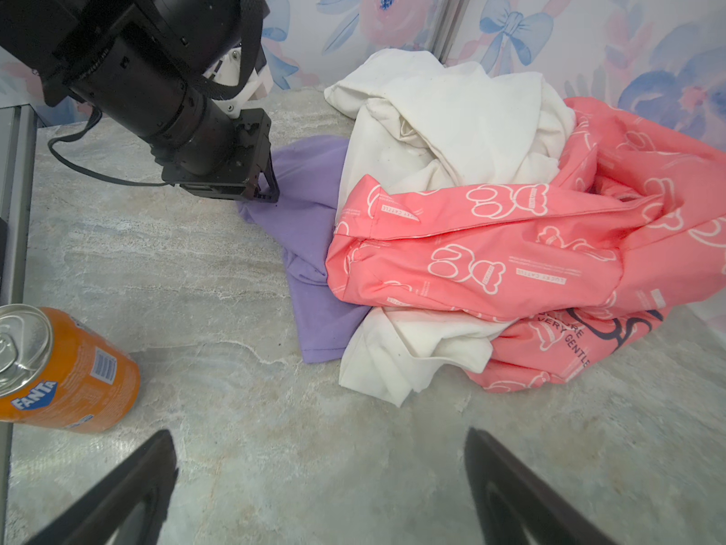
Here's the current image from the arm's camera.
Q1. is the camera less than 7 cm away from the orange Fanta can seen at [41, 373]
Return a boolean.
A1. false

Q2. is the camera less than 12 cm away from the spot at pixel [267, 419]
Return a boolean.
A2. false

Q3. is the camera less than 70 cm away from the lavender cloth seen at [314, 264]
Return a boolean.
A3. true

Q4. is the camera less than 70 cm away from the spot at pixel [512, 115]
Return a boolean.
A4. true

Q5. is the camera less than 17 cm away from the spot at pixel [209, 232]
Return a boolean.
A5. false

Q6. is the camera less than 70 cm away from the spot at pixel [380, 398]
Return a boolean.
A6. true

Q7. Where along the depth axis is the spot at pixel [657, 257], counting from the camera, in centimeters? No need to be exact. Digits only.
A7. 29

